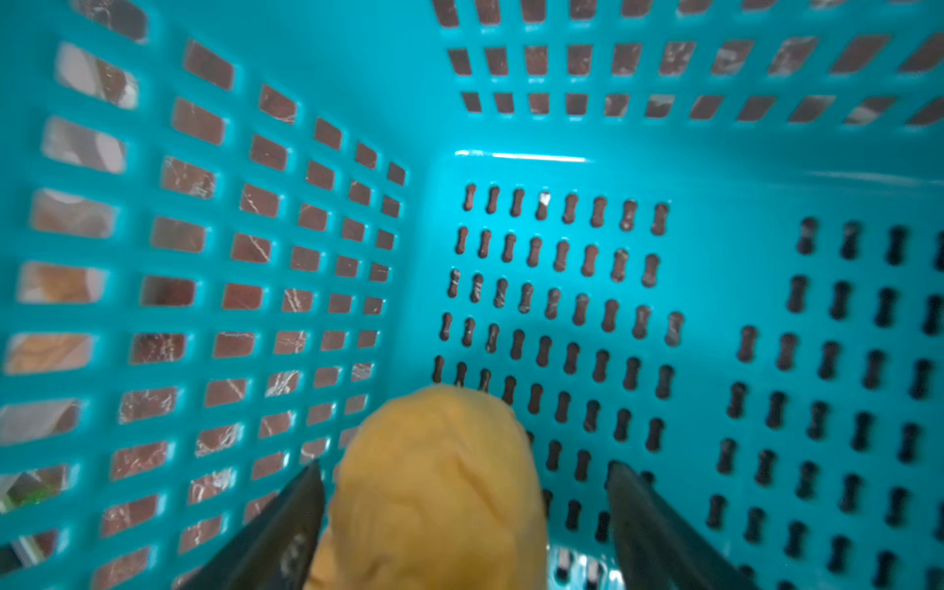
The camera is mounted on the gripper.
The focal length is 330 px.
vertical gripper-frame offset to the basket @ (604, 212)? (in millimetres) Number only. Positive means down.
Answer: -61
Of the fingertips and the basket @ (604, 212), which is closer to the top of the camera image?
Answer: the basket @ (604, 212)
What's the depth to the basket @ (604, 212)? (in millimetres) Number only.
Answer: 107
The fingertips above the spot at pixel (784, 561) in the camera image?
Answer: yes
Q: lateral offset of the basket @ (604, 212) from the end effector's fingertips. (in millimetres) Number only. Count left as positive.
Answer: -45
